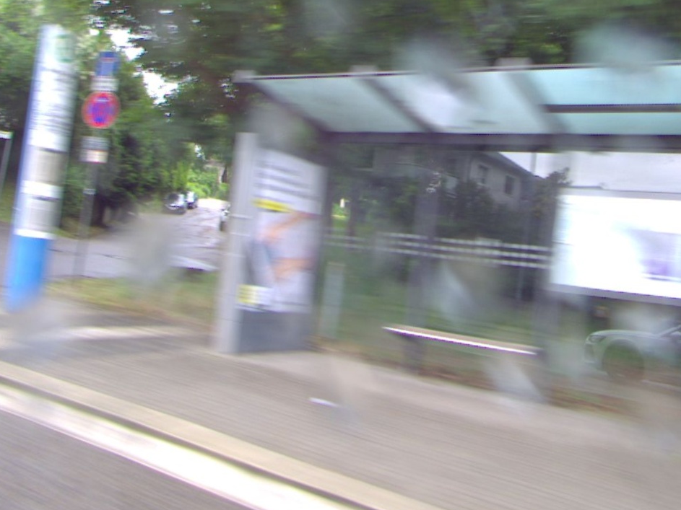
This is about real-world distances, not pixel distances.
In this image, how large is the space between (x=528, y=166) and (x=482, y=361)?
5.39m

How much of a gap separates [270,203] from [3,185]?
74.5 feet

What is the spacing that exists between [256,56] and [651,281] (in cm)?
514

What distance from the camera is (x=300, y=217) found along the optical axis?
27.7ft

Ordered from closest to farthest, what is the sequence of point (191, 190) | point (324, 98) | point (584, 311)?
point (324, 98) → point (584, 311) → point (191, 190)

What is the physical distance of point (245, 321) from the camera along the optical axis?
25.4ft

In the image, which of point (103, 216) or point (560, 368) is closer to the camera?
point (560, 368)

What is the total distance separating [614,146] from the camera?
23.0 ft

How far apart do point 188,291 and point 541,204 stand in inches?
295

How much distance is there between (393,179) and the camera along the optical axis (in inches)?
688

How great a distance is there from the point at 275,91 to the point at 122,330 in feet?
11.0

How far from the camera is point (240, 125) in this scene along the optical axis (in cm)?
984

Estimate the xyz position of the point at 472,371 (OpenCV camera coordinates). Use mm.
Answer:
(1575, 1326, 8386)

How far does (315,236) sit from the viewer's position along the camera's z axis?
8.77 meters

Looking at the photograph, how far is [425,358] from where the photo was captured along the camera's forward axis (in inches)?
357

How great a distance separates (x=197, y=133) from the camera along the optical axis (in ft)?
33.5

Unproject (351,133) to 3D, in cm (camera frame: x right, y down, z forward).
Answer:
(15, -144, 872)

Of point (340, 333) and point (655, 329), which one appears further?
point (655, 329)

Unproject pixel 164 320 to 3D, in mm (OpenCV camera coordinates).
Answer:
(-2416, 876, 10119)

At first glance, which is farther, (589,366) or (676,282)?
(589,366)

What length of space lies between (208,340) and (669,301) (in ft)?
16.9

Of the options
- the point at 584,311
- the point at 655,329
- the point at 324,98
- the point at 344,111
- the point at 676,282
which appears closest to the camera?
the point at 676,282

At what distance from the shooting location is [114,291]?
37.1 ft
